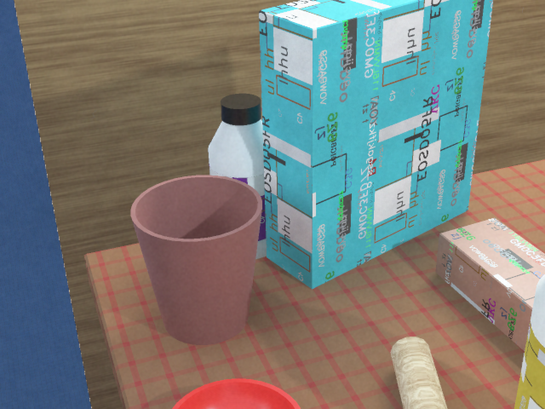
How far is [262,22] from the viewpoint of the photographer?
51.7 cm

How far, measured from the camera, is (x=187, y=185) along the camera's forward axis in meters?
0.542

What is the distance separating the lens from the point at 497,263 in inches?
21.20

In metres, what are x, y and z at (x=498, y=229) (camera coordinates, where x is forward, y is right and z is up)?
(0.576, 0.167, -0.019)

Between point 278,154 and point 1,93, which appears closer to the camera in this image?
point 278,154

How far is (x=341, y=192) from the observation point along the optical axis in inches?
21.84

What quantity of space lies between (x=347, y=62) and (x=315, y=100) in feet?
0.111

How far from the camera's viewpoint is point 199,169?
99.6cm

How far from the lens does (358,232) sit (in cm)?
58.6

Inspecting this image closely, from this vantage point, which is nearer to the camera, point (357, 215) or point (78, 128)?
point (357, 215)

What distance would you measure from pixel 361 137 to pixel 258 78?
44.0cm

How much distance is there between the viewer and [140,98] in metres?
0.924

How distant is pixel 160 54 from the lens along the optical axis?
0.907m

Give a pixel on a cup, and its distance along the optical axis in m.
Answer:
[203,267], 0.484 m

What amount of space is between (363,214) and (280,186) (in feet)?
0.219

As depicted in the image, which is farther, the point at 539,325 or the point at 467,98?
the point at 467,98

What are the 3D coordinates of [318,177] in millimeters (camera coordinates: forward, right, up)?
(534, 31, 18)

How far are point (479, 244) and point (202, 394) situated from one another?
231 mm
